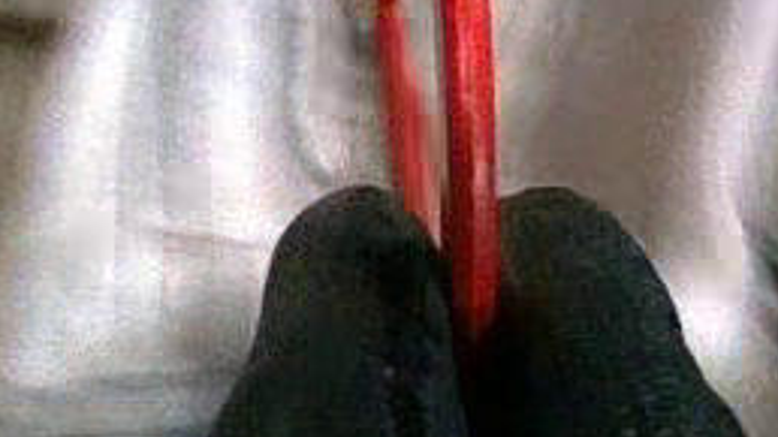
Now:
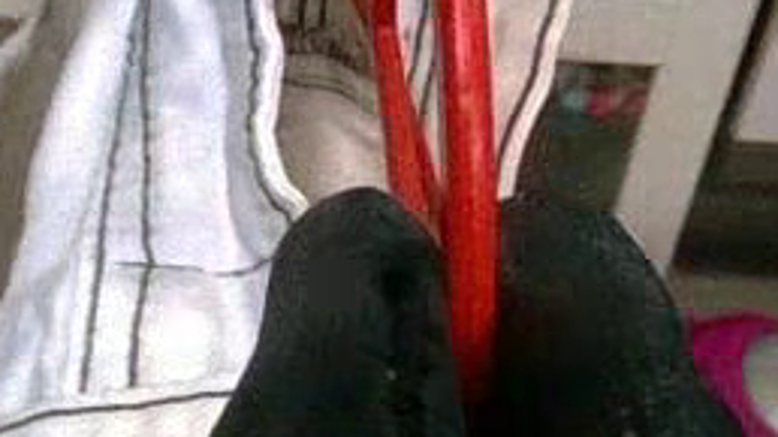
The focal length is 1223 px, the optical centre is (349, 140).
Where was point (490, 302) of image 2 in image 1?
on the gripper
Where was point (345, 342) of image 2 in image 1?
on the gripper
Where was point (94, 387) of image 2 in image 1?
moved
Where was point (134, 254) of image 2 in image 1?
moved
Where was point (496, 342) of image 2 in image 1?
on the gripper
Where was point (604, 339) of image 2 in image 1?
on the gripper
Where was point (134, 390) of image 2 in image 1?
moved
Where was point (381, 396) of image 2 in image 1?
on the gripper
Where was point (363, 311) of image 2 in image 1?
on the gripper
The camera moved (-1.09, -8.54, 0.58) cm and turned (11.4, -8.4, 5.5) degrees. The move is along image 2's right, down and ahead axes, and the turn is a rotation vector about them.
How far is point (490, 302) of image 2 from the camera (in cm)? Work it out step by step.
Match in image 1: it moves with the camera, so can't triangulate
Depth ≈ 8.1 cm
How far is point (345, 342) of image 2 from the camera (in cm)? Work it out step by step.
Match in image 1: it moves with the camera, so can't triangulate
Depth ≈ 7.0 cm
